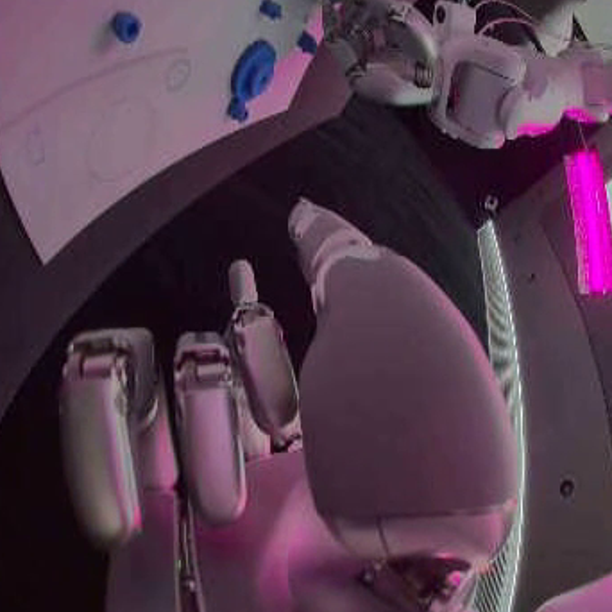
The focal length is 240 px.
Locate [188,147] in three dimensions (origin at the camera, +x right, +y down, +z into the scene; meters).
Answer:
(-0.130, -0.141, 0.229)

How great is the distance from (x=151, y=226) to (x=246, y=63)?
0.647 feet

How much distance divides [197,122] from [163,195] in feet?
0.302

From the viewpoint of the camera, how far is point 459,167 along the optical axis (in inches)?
79.17

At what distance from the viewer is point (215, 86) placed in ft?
0.642

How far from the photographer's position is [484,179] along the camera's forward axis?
77.59 inches

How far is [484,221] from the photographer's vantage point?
87.38 inches

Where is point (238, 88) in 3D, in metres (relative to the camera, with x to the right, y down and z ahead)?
(-0.072, -0.185, 0.213)

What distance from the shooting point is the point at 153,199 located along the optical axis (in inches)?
9.68

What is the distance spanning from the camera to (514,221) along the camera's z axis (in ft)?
6.011

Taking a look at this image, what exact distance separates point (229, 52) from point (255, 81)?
0.144 ft

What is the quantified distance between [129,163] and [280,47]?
203 mm

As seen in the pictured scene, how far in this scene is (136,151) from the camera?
16.6 centimetres

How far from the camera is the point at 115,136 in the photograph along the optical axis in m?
0.134

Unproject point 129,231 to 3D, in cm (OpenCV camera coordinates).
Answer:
(-20.9, -7.1, 23.8)

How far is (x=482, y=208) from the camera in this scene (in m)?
2.147

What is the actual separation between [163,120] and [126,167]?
0.047 m
